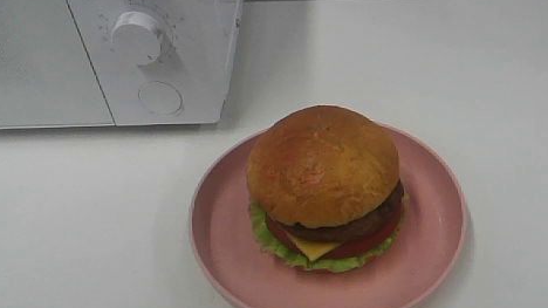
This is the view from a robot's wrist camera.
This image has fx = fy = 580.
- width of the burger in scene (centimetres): 10.8
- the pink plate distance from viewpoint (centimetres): 40.4
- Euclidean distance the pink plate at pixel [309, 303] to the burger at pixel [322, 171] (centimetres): 9.7
